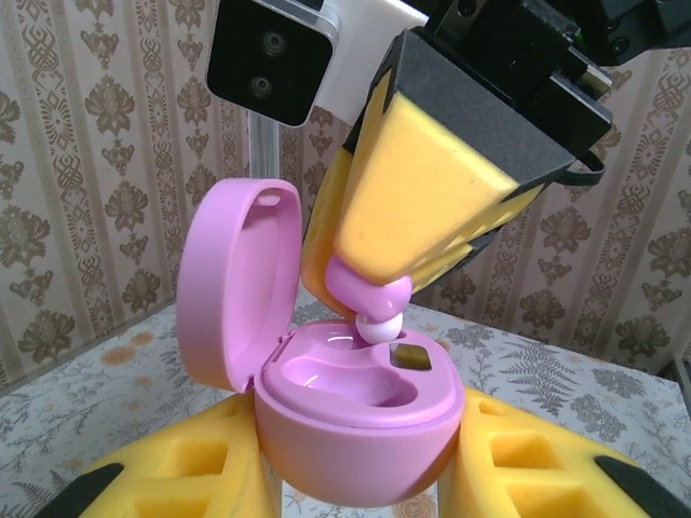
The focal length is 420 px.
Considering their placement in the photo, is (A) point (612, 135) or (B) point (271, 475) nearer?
(B) point (271, 475)

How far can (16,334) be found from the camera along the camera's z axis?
502 mm

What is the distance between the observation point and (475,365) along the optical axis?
1.861 feet

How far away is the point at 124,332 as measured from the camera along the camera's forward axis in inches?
23.05

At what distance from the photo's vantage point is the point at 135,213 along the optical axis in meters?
0.609

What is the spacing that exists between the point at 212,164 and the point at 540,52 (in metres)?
0.671

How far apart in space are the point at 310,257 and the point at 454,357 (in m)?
0.514

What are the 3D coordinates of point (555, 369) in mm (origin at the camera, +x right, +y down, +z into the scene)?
(281, 150, 569)

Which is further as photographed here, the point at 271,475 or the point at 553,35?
the point at 553,35

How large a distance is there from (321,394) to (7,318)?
0.580m

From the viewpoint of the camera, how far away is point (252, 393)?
0.081 meters

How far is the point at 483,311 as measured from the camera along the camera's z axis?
28.51 inches

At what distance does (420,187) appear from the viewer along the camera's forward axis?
0.299ft

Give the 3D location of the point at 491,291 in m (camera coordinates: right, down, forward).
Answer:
(0.239, 0.054, 0.703)

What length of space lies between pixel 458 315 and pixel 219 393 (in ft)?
1.428

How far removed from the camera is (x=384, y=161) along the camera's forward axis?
91 mm

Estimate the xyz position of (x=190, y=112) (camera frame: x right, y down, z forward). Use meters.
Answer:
(-0.248, -0.229, 0.653)

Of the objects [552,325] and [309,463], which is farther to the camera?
[552,325]

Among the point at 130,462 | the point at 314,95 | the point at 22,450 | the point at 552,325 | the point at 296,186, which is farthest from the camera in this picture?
the point at 296,186

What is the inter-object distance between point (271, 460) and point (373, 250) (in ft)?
0.150

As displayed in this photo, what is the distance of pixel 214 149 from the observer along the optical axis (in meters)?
0.716

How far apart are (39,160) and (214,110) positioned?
0.285 metres

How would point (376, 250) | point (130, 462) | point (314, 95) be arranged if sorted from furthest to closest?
point (314, 95), point (376, 250), point (130, 462)
